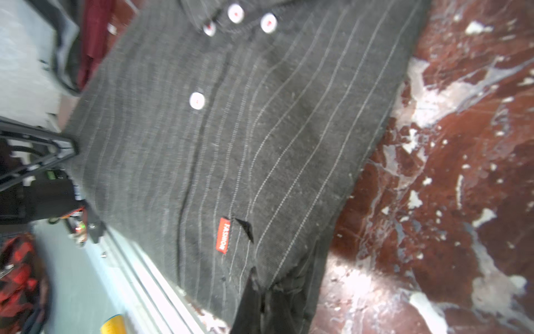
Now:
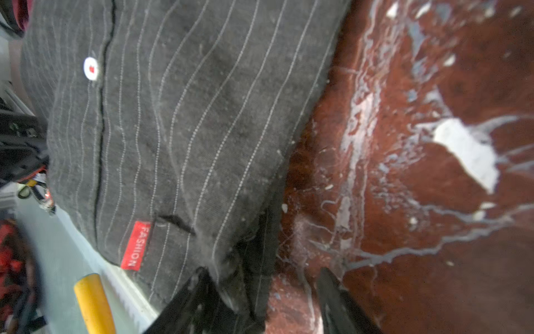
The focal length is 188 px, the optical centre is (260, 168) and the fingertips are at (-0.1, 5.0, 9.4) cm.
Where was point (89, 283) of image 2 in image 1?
[115, 325]
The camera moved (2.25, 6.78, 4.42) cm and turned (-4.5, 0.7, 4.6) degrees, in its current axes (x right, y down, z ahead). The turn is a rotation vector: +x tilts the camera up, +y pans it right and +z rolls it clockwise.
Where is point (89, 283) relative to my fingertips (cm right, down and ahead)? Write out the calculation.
In image 1: (115, 325)
Lens distortion: small
Without the rotation = (115, 325) rotated by (4.5, -0.7, -4.6) degrees = (132, 313)
Disparity in x = 132 - 89 = 43 px
Pixels from centre = 132 - 260 = -128 px
Depth = (focal length × move right - pixels from centre × move ahead) / disparity = (188 × 2.25 - (-128) × 4.42) / 43 = (423 - (-565.76)) / 43 = 988.76 / 43 = 23.0 cm
Right of the camera ≈ -20.9 cm
Down from the camera ≈ 13.2 cm
Offset = (right, down, depth) - fingertips = (-20.9, 13.2, 23.0) - (-0.1, 5.0, 9.4) = (-20.8, 8.2, 13.6) cm
If I closed now, would that point be between the fingertips? no
